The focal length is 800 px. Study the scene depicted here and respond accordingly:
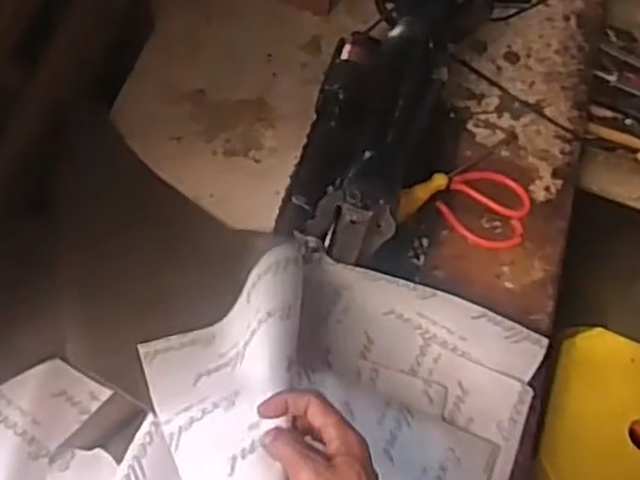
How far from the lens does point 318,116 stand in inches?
38.92

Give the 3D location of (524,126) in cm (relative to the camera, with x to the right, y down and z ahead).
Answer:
(26.1, -14.7, 104.5)

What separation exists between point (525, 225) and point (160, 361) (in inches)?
18.57

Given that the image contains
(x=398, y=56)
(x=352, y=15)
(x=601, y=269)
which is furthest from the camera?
(x=601, y=269)

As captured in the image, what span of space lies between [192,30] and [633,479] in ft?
2.74

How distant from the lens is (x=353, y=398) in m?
0.84

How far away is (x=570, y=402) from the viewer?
1.17m

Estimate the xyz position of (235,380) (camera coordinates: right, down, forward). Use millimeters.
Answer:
(-73, 119, 689)

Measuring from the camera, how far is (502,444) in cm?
84.8

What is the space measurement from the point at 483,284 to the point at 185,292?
344mm

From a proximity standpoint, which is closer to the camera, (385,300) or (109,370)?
(109,370)

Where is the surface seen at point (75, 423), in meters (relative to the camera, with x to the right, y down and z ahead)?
(-0.246, 0.184, 0.801)

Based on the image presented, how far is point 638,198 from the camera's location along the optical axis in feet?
3.84

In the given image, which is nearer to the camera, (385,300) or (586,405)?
(385,300)

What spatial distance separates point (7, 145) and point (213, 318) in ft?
1.16

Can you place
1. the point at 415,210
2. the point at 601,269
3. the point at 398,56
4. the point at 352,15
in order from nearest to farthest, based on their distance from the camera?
the point at 398,56 < the point at 415,210 < the point at 352,15 < the point at 601,269

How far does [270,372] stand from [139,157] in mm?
386

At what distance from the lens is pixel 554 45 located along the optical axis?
1.11 metres

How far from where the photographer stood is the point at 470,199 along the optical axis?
98.1 centimetres

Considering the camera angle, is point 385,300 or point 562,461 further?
point 562,461

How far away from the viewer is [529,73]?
3.547 ft

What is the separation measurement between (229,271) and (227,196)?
4.57 inches

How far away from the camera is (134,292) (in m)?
0.84
